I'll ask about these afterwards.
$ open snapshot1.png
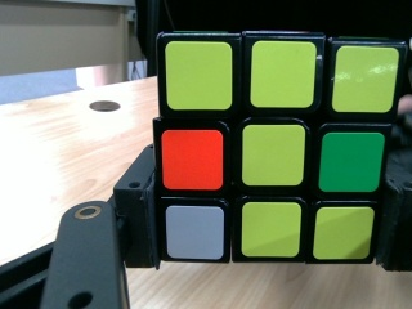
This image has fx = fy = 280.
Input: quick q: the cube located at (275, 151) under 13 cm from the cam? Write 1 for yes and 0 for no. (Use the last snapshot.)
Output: 1
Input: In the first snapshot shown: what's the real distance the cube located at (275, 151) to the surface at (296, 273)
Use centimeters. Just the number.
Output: 20.1
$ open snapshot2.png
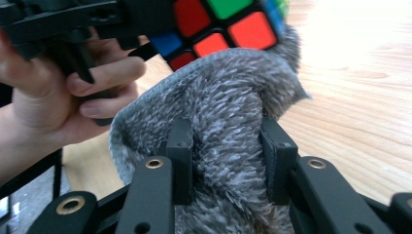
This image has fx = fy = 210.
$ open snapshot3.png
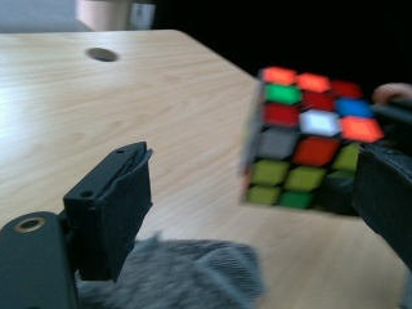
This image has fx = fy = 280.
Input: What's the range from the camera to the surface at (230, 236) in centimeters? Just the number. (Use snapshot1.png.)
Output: 8.2
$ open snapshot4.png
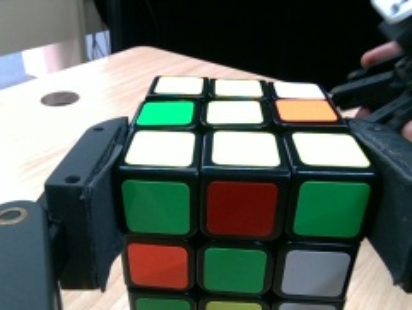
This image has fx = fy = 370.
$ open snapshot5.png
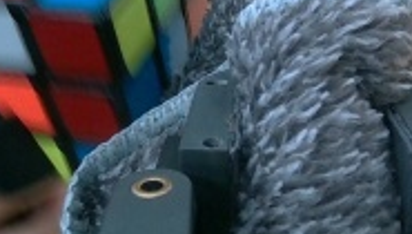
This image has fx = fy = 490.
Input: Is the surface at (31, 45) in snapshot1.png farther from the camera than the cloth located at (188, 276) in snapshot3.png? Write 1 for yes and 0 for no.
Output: 1
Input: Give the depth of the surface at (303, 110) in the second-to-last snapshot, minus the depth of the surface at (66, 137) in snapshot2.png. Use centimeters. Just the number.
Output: -7.7
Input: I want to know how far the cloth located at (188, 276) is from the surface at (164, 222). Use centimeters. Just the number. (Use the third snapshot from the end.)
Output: 7.2
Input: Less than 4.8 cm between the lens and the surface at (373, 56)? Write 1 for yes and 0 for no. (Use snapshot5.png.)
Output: 0
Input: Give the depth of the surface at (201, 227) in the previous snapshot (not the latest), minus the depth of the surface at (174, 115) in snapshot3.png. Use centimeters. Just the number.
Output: -30.3
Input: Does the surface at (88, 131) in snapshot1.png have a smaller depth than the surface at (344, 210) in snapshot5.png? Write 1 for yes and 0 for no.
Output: 0
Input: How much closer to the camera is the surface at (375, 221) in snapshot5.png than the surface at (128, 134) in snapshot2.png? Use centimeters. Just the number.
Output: 2.8
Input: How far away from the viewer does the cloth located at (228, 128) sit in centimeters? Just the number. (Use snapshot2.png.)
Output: 8.5
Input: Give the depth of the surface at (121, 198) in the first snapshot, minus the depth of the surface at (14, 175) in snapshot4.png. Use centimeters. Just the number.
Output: -25.6
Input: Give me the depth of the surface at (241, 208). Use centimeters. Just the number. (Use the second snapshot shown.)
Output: 7.8
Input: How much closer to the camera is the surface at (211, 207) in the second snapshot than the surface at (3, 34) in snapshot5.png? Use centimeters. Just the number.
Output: 2.4
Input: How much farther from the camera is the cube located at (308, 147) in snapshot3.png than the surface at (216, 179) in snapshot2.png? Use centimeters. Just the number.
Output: 8.1
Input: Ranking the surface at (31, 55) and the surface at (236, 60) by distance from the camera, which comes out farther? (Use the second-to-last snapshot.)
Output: surface at (31, 55)
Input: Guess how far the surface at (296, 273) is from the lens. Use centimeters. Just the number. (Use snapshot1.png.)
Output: 23.5
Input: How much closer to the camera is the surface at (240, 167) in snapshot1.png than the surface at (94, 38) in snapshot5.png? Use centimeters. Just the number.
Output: 2.5
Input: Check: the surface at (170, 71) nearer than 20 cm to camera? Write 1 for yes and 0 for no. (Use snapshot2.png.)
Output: 0
